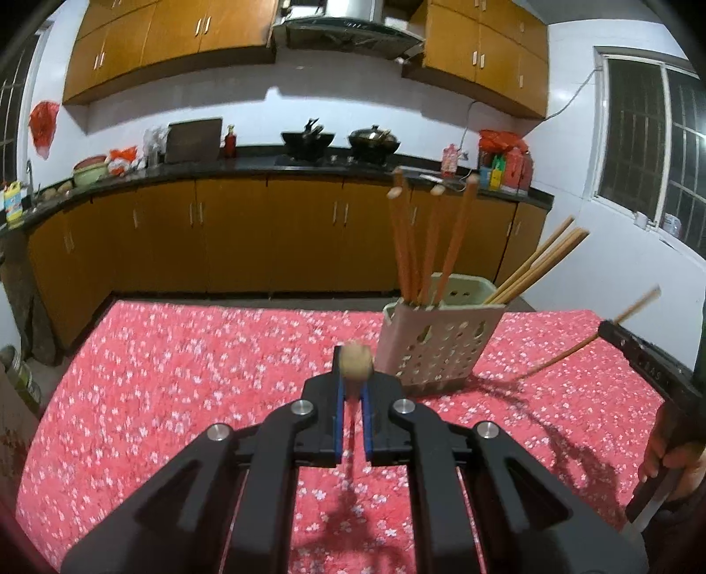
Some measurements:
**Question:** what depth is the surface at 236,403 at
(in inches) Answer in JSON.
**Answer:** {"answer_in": 11.0}

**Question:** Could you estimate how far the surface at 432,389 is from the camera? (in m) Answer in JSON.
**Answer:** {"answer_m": 0.326}

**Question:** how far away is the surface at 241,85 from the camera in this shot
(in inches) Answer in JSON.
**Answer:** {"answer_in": 52.5}

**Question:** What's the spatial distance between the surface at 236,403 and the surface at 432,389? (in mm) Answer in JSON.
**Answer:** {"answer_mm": 246}

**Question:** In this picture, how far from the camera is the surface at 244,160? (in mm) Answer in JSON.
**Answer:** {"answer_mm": 1399}

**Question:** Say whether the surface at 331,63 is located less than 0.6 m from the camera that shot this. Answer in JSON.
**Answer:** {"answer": false}

